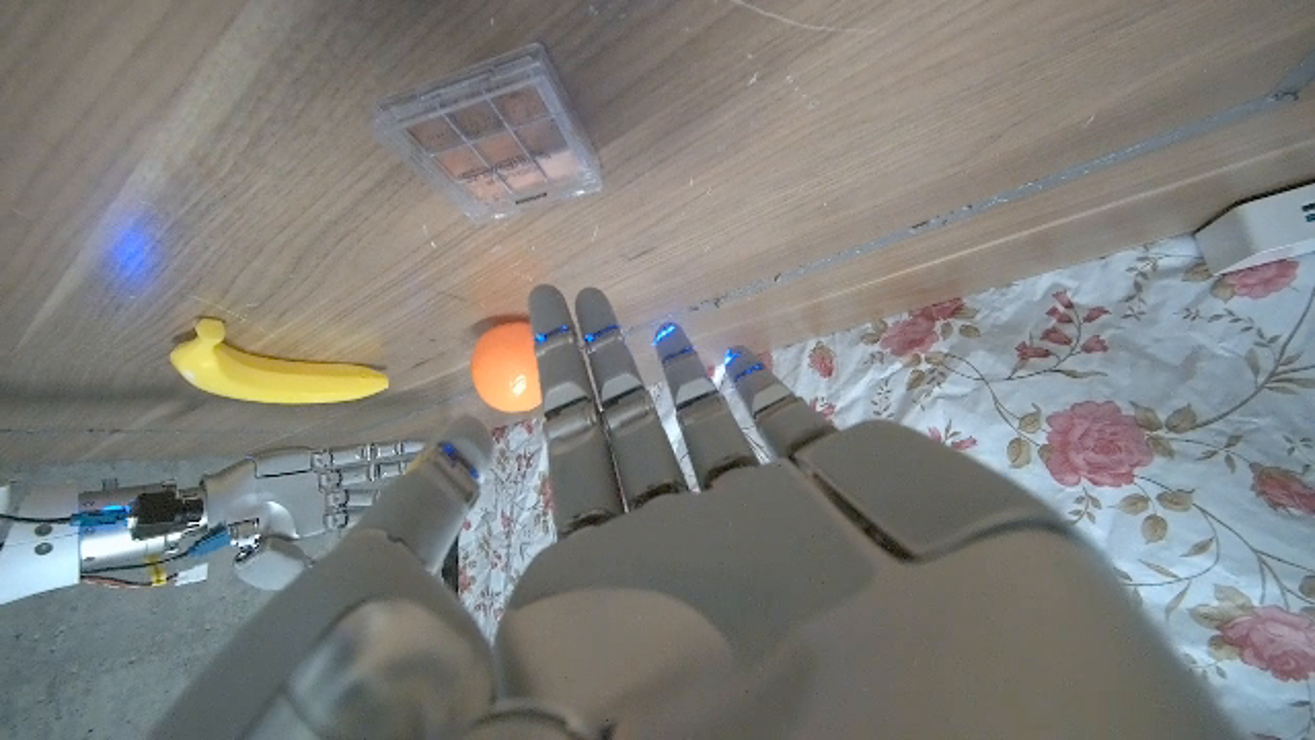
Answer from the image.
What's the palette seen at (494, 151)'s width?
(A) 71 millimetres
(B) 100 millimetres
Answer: A
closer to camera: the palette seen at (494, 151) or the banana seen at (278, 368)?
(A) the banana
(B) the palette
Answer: B
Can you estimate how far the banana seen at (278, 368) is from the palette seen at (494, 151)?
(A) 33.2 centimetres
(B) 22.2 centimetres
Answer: A
